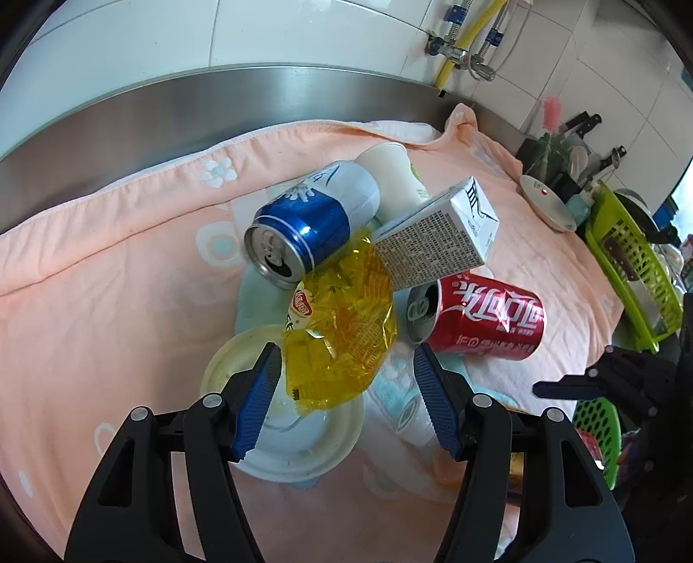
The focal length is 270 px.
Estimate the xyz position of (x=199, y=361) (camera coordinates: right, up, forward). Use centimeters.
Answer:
(-9.7, -5.3, 14.9)

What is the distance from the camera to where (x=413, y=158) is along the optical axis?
0.40m

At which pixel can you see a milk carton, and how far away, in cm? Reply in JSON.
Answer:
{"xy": [438, 233], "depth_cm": 14.0}

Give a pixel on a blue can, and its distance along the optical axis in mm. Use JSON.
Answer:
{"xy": [312, 224], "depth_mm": 165}

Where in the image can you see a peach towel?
(108, 281)

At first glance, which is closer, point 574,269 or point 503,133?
point 574,269

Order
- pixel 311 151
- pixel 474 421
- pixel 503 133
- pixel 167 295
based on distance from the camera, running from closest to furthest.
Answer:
pixel 474 421
pixel 167 295
pixel 311 151
pixel 503 133

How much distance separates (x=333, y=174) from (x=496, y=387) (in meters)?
0.23

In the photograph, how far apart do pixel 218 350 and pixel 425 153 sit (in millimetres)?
444

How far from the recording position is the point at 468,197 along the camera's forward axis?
0.14 meters

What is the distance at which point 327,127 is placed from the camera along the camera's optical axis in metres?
0.32

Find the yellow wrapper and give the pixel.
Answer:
(342, 334)

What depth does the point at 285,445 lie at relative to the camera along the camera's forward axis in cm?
13.5

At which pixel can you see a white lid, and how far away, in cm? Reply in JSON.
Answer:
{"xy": [282, 433], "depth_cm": 14.0}

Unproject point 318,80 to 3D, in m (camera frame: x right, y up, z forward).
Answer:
(-0.038, 0.256, 0.271)

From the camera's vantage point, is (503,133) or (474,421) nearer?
(474,421)

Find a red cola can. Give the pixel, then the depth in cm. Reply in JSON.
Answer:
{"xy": [477, 320], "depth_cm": 15.9}

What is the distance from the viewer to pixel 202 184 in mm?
220

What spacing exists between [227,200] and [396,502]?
11.46 inches

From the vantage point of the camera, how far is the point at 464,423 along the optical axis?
0.07m

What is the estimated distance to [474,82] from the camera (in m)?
0.49

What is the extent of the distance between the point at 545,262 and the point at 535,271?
5.6 centimetres

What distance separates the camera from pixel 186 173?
0.713ft
